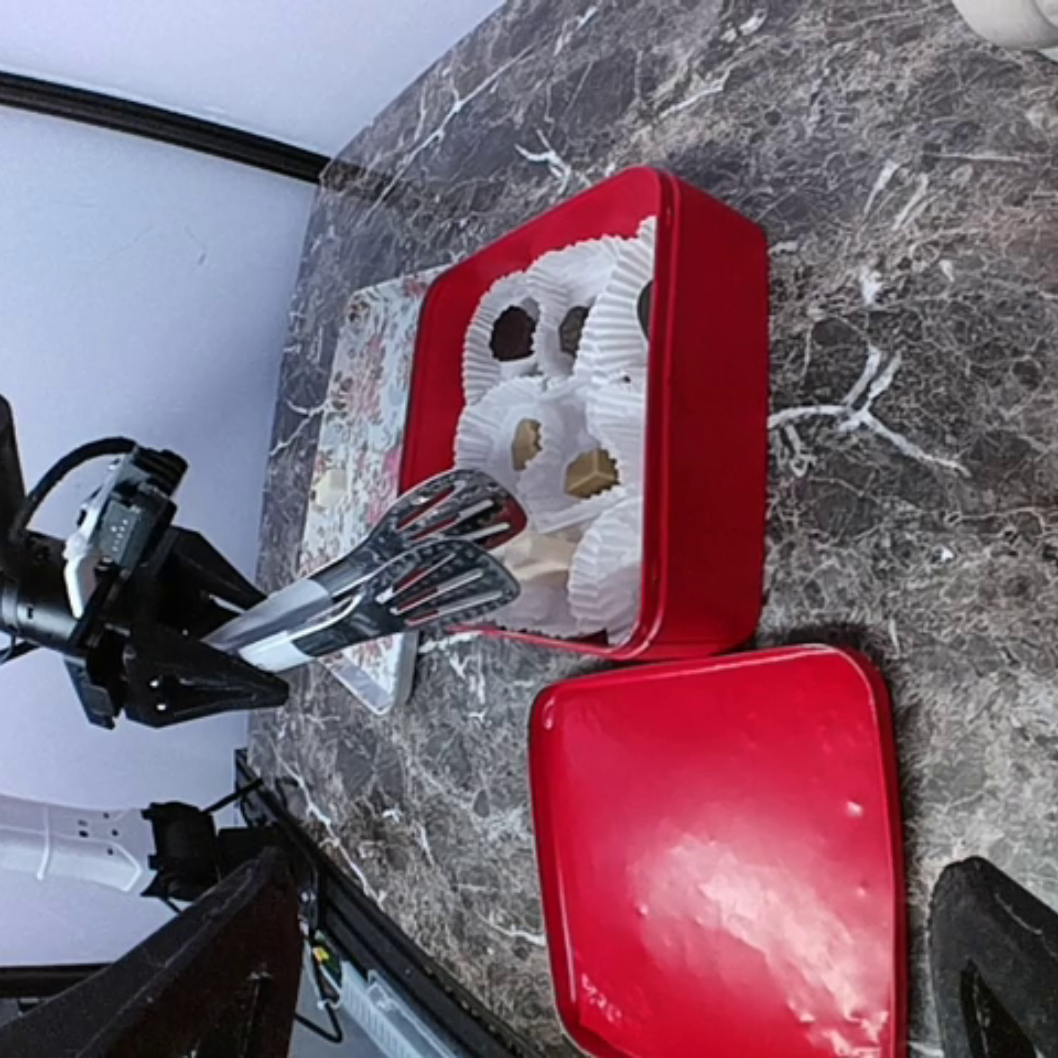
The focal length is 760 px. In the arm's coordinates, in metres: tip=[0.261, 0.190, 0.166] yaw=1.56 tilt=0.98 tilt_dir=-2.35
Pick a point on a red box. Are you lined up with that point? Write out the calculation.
Red box: pixel (708, 353)
Spot straight below the gripper: (1001, 764)
Gap right in the picture: about -0.084 m
Gap up in the picture: about 0.141 m
Picture right, in the arm's axes = (cos(yaw), sin(yaw)) = (cos(1.56), sin(1.56)) = (0.011, 1.000)
Picture up, in the arm's axes = (-sin(yaw), cos(yaw)) = (-1.000, 0.011)
Move = gap right * picture right + gap up * picture up = -0.084 * (0.011, 1.000) + 0.141 * (-1.000, 0.011) = (-0.142, -0.082) m
Target = tip + move = (0.261, 0.190) + (-0.142, -0.082) = (0.119, 0.108) m
Length of the move = sqrt((-0.142)^2 + (-0.082)^2) = 0.164 m
Lined up (within 0.02 m)? 0.164 >= 0.02, so no
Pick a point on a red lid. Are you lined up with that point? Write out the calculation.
Red lid: pixel (717, 836)
Spot straight below the gripper: (1001, 764)
Gap right in the picture: about -0.113 m
Gap up in the picture: about -0.034 m
Picture right, in the arm's axes = (cos(yaw), sin(yaw)) = (cos(1.56), sin(1.56)) = (0.011, 1.000)
Picture up, in the arm's axes = (-sin(yaw), cos(yaw)) = (-1.000, 0.011)
Move = gap right * picture right + gap up * picture up = -0.113 * (0.011, 1.000) + (-0.034) * (-1.000, 0.011) = (0.033, -0.113) m
Target = tip + move = (0.261, 0.190) + (0.033, -0.113) = (0.294, 0.077) m
Length of the move = sqrt(0.033^2 + (-0.113)^2) = 0.118 m
Lined up (within 0.02 m)? 0.118 >= 0.02, so no
